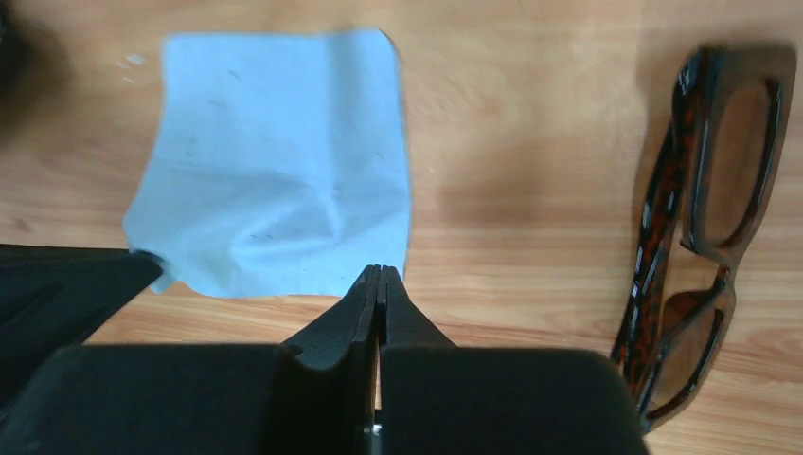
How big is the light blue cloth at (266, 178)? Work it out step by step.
Actual size ≈ 13.6 cm
Opposite edges: (265, 34), (267, 295)
Apparent size = √((267 - 265)² + (295 - 34)²) = 261 px
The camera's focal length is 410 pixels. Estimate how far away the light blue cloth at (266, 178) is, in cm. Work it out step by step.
Depth = focal length · actual size / apparent size = 410 · 13.6 / 261 = 21.4 cm
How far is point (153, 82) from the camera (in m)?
0.213
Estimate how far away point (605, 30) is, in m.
0.137
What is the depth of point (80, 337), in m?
0.168
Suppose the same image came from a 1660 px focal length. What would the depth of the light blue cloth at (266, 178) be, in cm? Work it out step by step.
Depth = focal length · actual size / apparent size = 1660 · 13.6 / 261 = 86.5 cm
